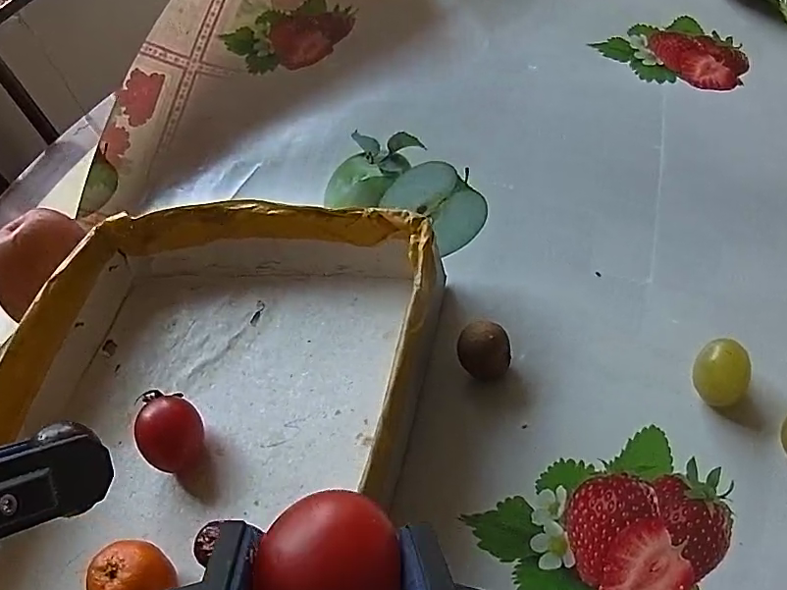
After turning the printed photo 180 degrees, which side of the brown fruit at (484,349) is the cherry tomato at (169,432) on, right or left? right
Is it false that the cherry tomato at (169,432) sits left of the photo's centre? no
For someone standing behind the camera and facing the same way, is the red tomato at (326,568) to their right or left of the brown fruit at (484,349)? left
